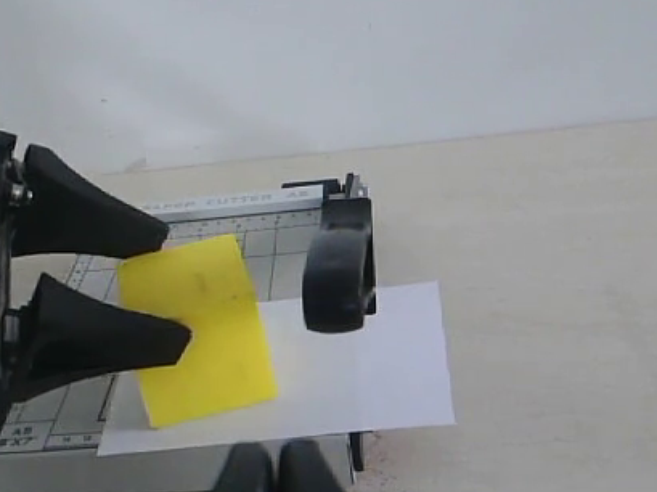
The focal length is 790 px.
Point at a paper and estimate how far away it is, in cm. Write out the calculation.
Position in the image: (196, 283)
Endpoints: (176, 248), (215, 414)
Size in pixels = √((215 − 176)² + (414 − 248)²) = 171 px
Physical size ≈ 8.1 cm
Distance from the camera = focal length × physical size ÷ size in pixels = 790 × 8.1 ÷ 171 = 37.4 cm
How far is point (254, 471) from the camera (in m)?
0.104
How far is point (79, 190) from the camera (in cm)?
35.3
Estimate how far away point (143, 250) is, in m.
0.380
